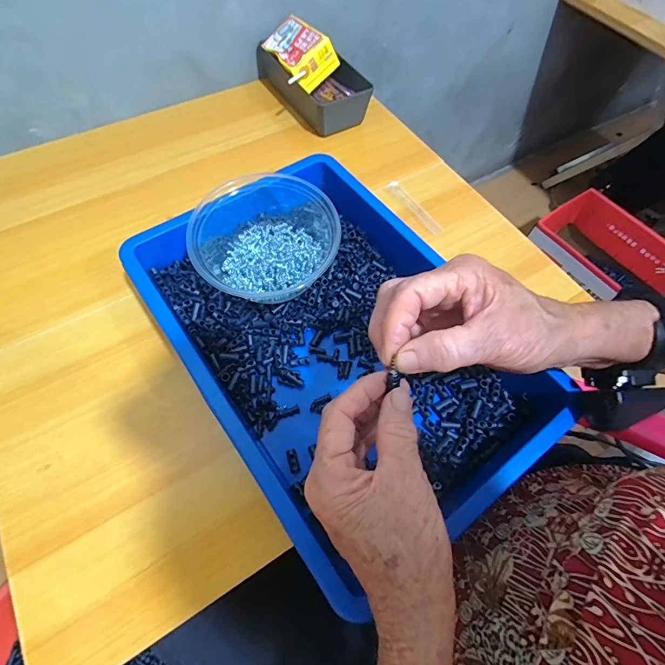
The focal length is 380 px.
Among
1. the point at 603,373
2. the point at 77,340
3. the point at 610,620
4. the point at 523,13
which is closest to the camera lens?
the point at 610,620

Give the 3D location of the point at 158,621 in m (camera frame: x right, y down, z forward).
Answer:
(-0.127, 0.210, 0.277)

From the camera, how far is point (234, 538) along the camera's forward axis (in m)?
0.311

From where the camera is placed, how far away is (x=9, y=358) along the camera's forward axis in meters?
0.364

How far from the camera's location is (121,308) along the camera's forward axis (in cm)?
40.0

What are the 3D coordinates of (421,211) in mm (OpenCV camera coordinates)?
(111, -152, 475)

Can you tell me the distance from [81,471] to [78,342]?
0.128 meters

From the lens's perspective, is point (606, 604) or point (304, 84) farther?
point (304, 84)

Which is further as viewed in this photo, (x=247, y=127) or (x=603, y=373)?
(x=247, y=127)

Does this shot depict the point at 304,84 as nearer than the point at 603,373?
No

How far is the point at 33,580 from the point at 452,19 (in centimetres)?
95.9

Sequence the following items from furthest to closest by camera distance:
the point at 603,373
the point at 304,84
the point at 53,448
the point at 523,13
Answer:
the point at 523,13, the point at 304,84, the point at 53,448, the point at 603,373

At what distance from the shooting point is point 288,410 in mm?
348

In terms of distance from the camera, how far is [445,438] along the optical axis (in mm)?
334

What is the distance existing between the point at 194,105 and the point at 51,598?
0.599 m

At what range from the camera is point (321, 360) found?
375 mm

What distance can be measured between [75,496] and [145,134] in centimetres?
45.7

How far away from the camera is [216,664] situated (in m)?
0.339

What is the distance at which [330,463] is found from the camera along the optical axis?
20.1 cm

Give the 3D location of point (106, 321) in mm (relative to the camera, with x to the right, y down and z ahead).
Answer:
(-234, -12, 392)

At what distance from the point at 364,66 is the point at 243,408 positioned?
2.179 feet

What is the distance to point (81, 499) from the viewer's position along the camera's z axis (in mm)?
314

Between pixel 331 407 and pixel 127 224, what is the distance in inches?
14.46
